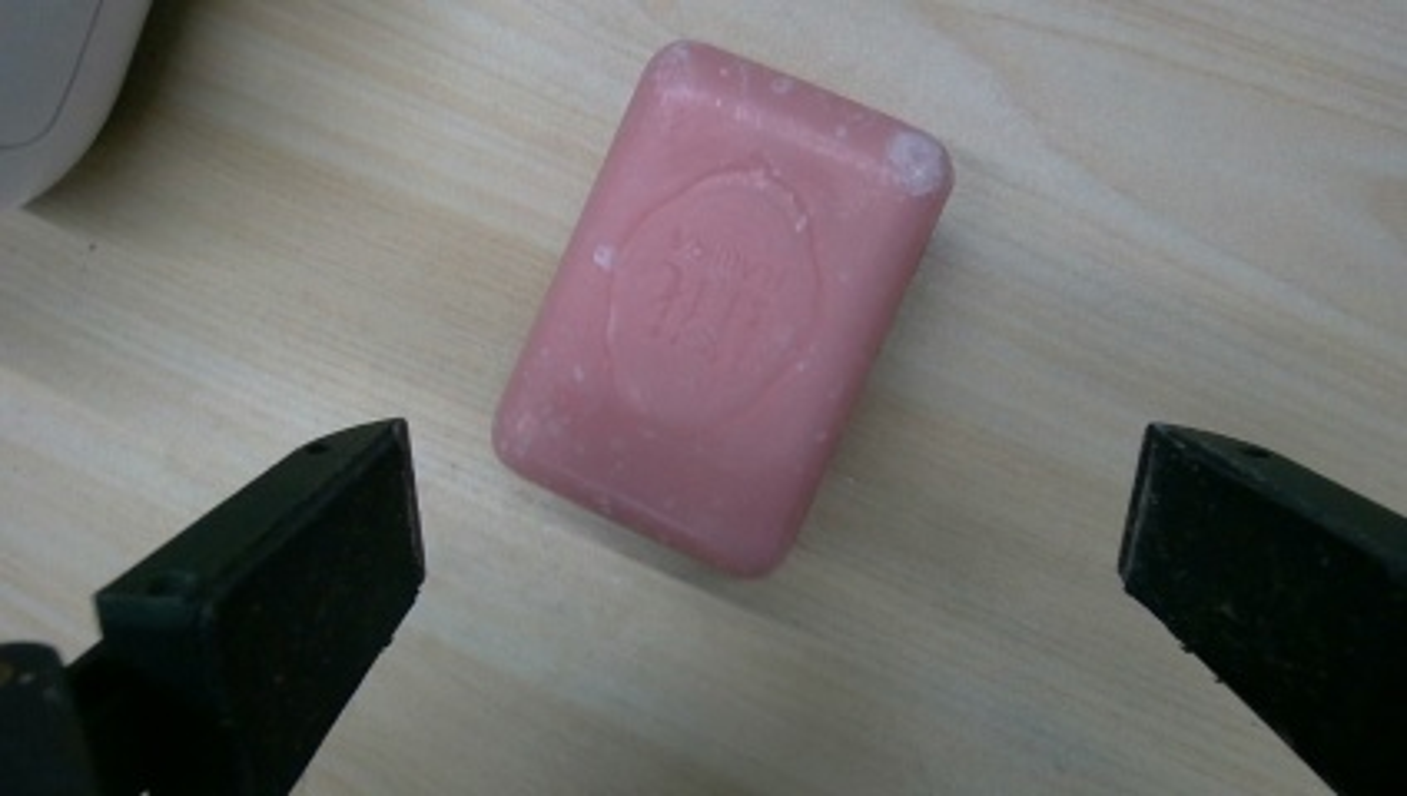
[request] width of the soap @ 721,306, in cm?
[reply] About 5.1 cm.
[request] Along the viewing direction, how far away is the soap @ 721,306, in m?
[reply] About 0.112 m.
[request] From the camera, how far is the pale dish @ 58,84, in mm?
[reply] About 119 mm.
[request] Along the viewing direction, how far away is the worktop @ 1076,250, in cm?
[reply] About 13.3 cm.
